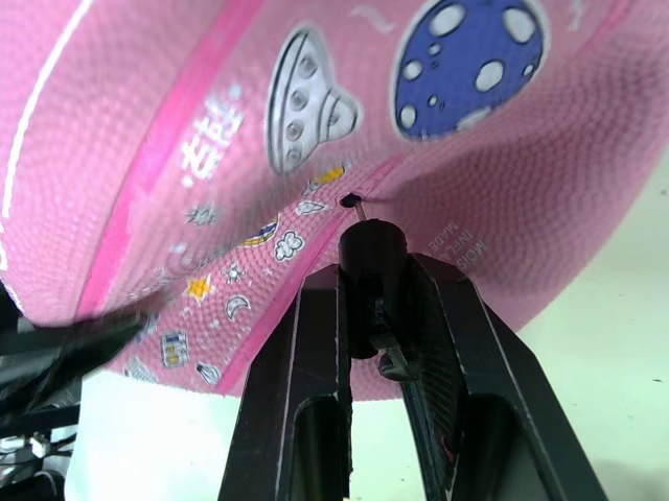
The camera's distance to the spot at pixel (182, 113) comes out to 60 millimeters.
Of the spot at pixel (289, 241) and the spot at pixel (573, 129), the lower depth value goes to the spot at pixel (573, 129).
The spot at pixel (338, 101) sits 62 millimeters from the camera.
